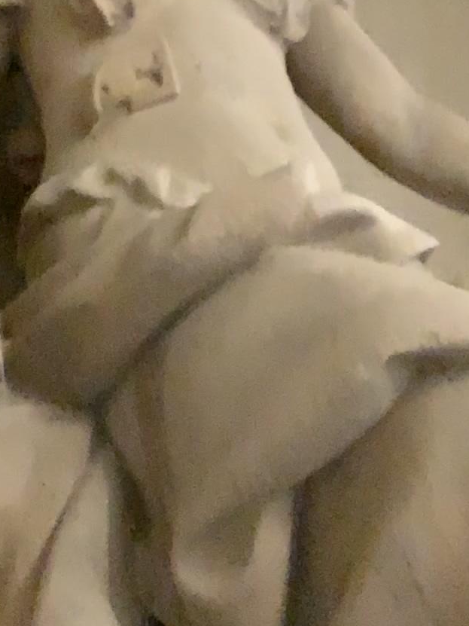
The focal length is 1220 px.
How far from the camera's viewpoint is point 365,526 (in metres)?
1.43

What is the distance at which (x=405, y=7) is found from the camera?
3.64 m

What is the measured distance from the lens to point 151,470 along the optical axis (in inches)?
66.8

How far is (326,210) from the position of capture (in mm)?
1785

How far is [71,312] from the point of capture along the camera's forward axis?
175cm

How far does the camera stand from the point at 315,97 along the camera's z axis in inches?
105

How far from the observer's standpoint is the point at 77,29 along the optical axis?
2348mm

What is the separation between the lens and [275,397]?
1.49 metres
